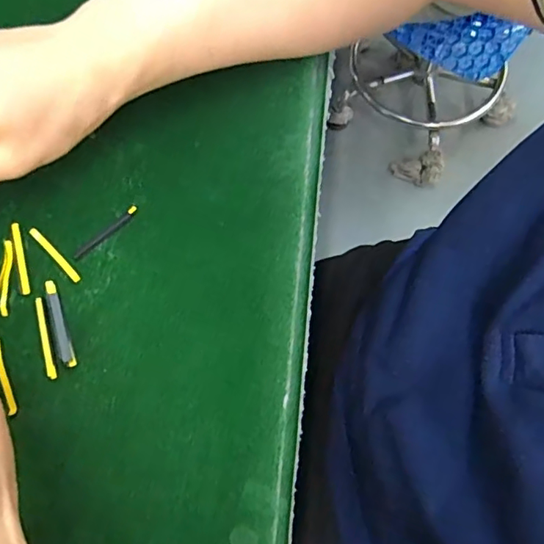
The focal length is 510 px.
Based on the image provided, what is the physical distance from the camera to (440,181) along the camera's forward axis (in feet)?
3.473

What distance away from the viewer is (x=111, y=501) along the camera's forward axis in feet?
0.760

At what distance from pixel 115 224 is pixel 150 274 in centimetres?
3.4

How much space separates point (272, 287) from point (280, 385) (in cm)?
4.9

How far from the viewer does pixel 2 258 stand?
266 millimetres

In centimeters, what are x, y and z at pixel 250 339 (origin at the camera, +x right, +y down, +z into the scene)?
(-1.0, 3.3, 25.2)

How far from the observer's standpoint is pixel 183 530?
22.6 centimetres

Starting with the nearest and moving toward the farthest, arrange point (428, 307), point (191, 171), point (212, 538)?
point (212, 538)
point (191, 171)
point (428, 307)

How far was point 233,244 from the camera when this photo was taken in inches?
10.48

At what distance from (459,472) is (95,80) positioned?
281 mm

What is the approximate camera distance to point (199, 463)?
0.768 feet

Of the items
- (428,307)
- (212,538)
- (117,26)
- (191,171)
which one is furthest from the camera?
(428,307)

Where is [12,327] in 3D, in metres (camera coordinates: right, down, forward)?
(-0.128, 0.027, 0.255)

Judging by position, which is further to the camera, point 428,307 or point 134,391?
point 428,307

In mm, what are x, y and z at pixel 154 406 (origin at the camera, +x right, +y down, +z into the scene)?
(-56, 64, 242)

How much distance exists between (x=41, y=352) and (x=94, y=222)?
0.233 ft

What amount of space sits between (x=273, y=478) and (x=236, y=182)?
0.151m

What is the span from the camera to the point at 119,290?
0.260 metres

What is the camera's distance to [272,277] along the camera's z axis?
0.854 ft

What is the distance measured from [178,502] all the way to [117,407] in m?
0.052

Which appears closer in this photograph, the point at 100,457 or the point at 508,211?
the point at 100,457

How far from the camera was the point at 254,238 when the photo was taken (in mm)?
267

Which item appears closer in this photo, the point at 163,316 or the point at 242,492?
the point at 242,492
